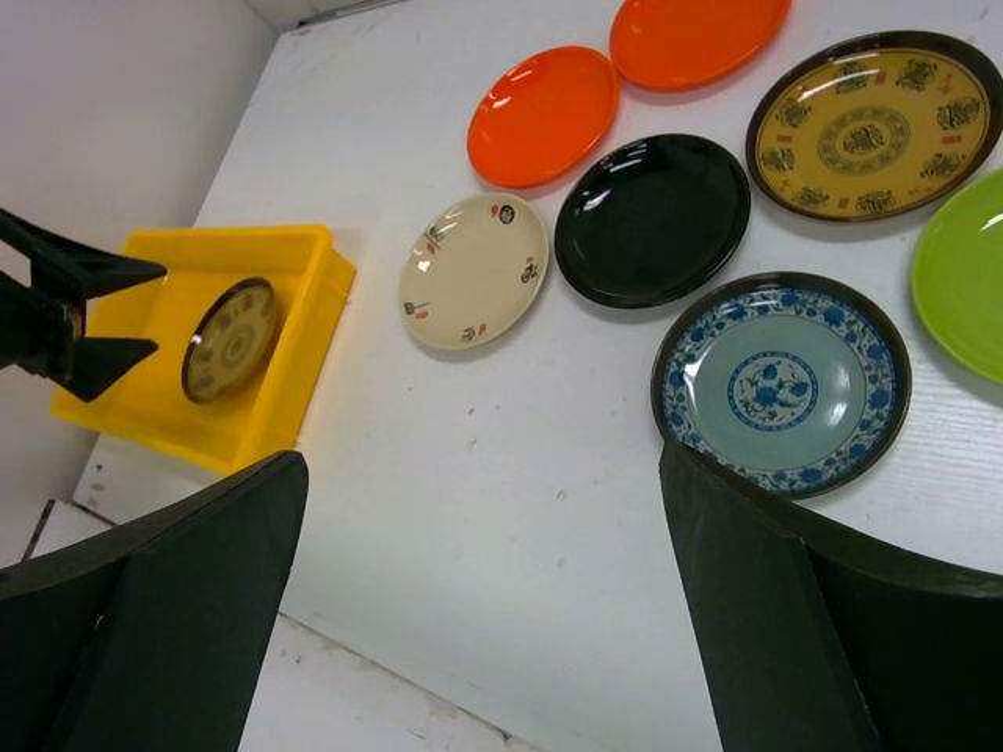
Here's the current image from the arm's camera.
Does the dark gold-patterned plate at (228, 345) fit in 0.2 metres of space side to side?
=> yes
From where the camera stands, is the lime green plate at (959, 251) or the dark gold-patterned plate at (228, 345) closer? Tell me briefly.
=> The lime green plate, it seems.
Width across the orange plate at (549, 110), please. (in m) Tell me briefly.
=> It's about 0.151 metres across.
